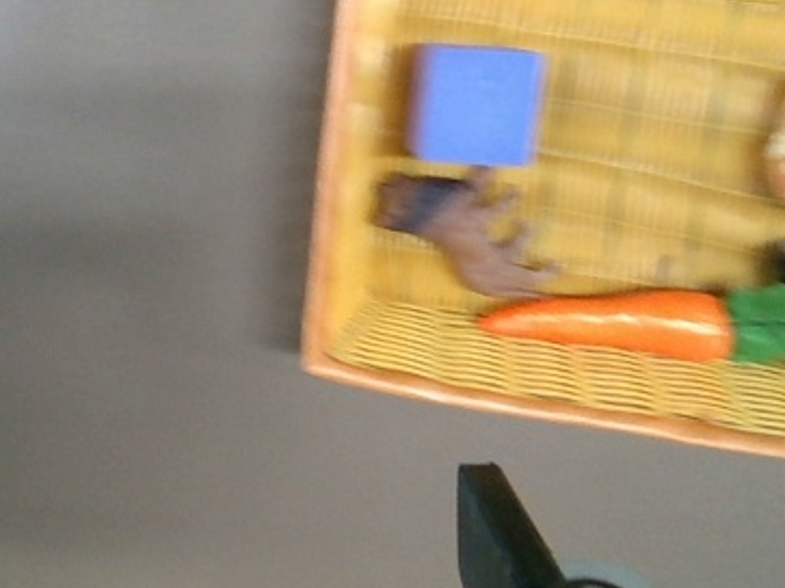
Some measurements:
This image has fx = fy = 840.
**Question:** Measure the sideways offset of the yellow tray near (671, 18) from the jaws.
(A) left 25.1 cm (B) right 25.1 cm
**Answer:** B

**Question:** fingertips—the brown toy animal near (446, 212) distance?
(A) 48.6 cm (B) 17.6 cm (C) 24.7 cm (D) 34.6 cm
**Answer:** D

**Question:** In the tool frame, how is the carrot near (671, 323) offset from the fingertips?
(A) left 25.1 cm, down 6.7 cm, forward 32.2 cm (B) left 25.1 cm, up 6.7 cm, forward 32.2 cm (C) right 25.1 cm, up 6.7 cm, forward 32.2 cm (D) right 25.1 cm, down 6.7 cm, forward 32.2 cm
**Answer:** D

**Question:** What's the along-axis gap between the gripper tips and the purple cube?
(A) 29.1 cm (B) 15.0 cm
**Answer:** A

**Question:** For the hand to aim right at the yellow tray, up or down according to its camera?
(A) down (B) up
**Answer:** B

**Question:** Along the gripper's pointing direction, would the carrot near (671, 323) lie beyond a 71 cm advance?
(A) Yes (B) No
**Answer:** B

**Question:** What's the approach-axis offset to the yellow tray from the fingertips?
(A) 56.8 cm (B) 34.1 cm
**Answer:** B

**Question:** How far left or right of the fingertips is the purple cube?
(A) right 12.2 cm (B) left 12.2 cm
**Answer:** A

